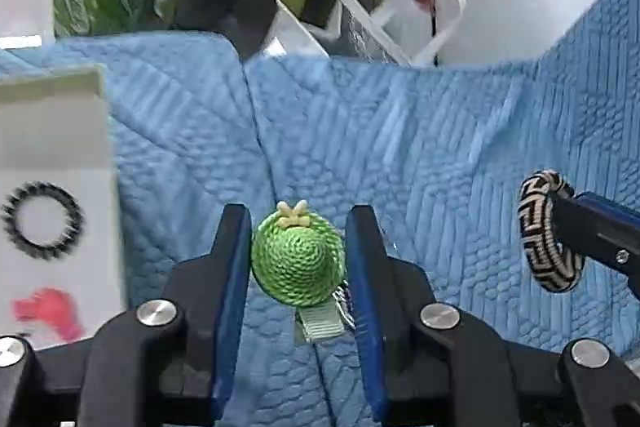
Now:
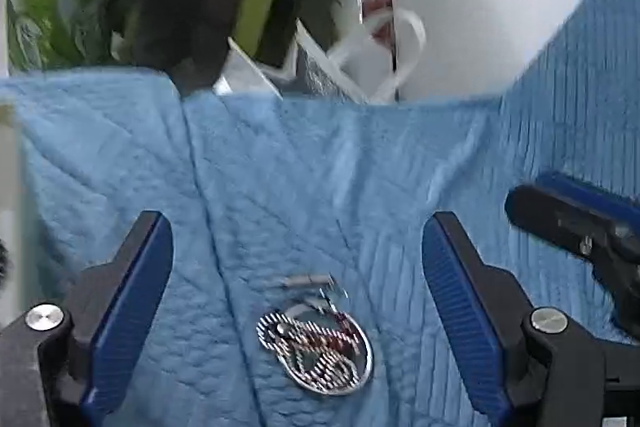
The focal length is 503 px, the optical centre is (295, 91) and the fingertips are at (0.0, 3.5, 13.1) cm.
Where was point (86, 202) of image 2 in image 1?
[154, 159]
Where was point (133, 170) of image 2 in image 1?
[198, 128]
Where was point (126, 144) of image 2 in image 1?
[191, 104]
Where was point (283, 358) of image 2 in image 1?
[339, 304]
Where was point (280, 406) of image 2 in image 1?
[335, 349]
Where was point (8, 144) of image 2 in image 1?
[93, 113]
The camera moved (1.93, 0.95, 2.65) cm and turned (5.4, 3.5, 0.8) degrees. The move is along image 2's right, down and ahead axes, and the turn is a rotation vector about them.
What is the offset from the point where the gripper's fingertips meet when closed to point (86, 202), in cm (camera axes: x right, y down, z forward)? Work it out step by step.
Match in image 1: (154, 159)
Lens distortion: too large to triangulate
Depth: about 30.5 cm
Right of the camera: about -13.8 cm
Down from the camera: about 7.3 cm
From the fingertips = (right, down, depth) - fingertips = (-13.8, 7.3, 30.5) - (0.0, 3.5, 13.1) = (-13.8, 3.8, 17.4) cm
Between the fingers? no
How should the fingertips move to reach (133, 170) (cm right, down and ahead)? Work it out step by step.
Match in image 1: (198, 128)
Lens distortion: too large to triangulate
Depth: about 33.9 cm
Right of the camera: about -11.5 cm
Down from the camera: about 5.5 cm
From the fingertips = (right, down, depth) - fingertips = (-11.5, 5.5, 33.9) - (0.0, 3.5, 13.1) = (-11.5, 2.0, 20.8) cm
Between the fingers? no
